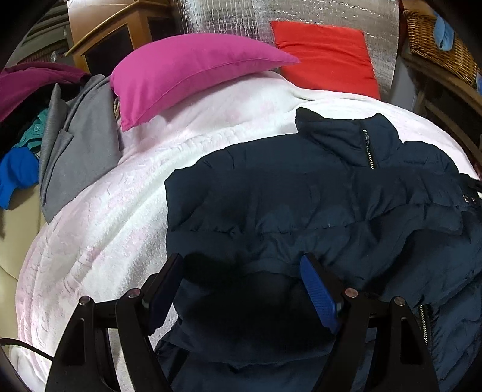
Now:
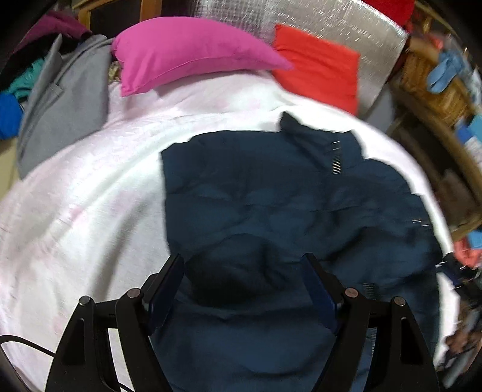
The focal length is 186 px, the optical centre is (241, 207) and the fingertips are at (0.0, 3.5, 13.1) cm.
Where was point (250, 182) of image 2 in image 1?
[263, 204]
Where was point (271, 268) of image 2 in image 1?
[294, 308]
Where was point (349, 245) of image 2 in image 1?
[398, 262]
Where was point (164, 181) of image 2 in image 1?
[167, 215]
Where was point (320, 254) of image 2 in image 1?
[360, 282]
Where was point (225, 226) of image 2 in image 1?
[236, 264]
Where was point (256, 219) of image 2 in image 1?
[273, 251]
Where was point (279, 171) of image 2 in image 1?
[296, 183]
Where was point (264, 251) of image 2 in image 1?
[288, 290]
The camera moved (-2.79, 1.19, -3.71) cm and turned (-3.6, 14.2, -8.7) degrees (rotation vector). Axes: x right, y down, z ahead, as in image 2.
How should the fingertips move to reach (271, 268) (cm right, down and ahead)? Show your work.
Same point in image 1: (294, 308)
Lens distortion: significant, but it mostly cancels in the depth
Without the rotation = (294, 308) rotated by (3.6, -14.2, 8.7) degrees = (232, 294)
Disparity in x = 232 − 271 = -39 px
Pixels from centre = 232 − 241 = -9 px
Depth = (focal length × move right − pixels from centre × move ahead) / disparity = (186 × (-2.79) − (-9) × (-3.71)) / (-39) = (-518.94 − 33.39) / (-39) = -552.33 / (-39) = 14.2 cm
Right of the camera ≈ 2.5 cm
Down from the camera ≈ 4.9 cm
From the fingertips = (right, down, depth) − fingertips = (2.5, 4.9, 14.2) − (0.0, 3.5, 13.1) = (2.5, 1.4, 1.1) cm
Between the fingers? maybe
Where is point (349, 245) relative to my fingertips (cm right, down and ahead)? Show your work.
Same point in image 1: (398, 262)
Lens distortion: too large to triangulate
Estimated depth ≈ 15.0 cm
Right of the camera ≈ 10.2 cm
Down from the camera ≈ 3.6 cm
From the fingertips = (right, down, depth) − fingertips = (10.2, 3.6, 15.0) − (0.0, 3.5, 13.1) = (10.2, 0.1, 1.9) cm
Between the fingers? no
